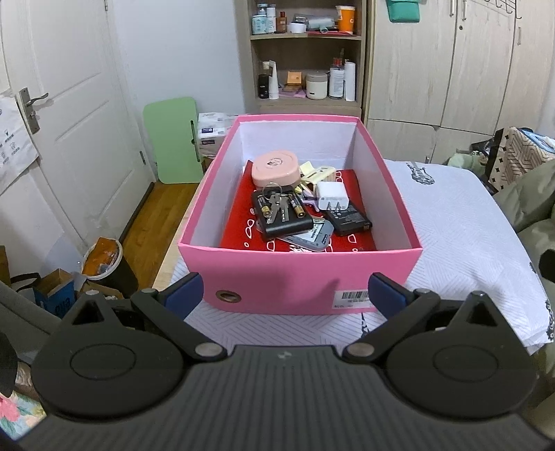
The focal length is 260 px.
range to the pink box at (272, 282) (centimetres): 22.4
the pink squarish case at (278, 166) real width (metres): 0.071
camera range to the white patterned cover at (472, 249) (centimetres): 32.1
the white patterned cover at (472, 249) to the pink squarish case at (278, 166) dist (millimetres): 333
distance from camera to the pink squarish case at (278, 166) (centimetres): 38.5
